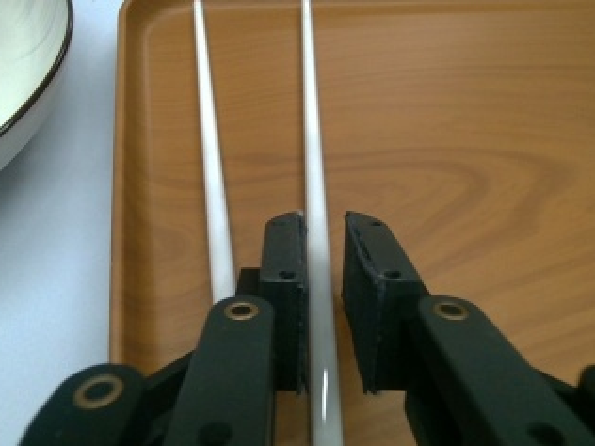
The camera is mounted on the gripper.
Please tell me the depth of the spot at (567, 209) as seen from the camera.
14.3 centimetres
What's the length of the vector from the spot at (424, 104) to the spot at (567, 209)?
6.4 centimetres
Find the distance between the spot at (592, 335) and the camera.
11.7 centimetres
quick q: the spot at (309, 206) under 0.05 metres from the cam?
no
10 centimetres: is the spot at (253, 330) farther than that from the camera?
no
